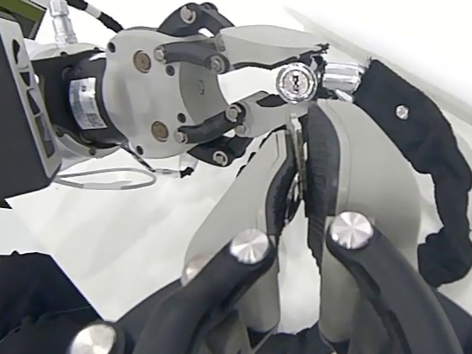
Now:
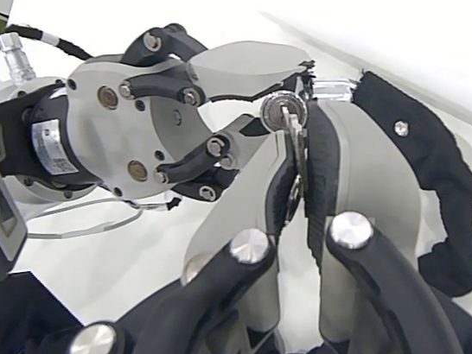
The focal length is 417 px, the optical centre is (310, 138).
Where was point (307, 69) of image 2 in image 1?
[321, 50]
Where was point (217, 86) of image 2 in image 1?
[241, 54]
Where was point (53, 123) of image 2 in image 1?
[90, 80]
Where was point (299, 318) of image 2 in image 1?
[296, 300]
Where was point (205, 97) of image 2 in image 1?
[229, 64]
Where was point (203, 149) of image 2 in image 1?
[222, 115]
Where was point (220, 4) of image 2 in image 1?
[249, 3]
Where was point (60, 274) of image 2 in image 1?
[67, 247]
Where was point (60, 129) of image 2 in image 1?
[95, 87]
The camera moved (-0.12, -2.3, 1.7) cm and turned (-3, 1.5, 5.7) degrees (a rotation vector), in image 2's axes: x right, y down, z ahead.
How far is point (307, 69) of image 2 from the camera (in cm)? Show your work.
In image 1: (321, 50)
Lens distortion: small
Without the rotation = (321, 50) rotated by (3, -1.5, -5.7) degrees = (300, 27)
Disparity in y = 27 − 69 = -42 px
Pixels from centre = 27 − 138 = -111 px
Depth = (focal length × move down − pixels from centre × move ahead) / disparity = (417 × (-2.3) − (-111) × 1.7) / (-42) = (-959.1 − (-188.7)) / (-42) = -770.4 / (-42) = 18.3 cm
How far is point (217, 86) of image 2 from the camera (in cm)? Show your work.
In image 1: (241, 54)
Lens distortion: small
Without the rotation = (241, 54) rotated by (3, -1.5, -5.7) degrees = (220, 39)
Disparity in y = 39 − 86 = -47 px
Pixels from centre = 39 − 138 = -99 px
Depth = (focal length × move down − pixels from centre × move ahead) / disparity = (417 × (-2.3) − (-99) × 1.7) / (-47) = (-959.1 − (-168.3)) / (-47) = -790.8 / (-47) = 16.8 cm
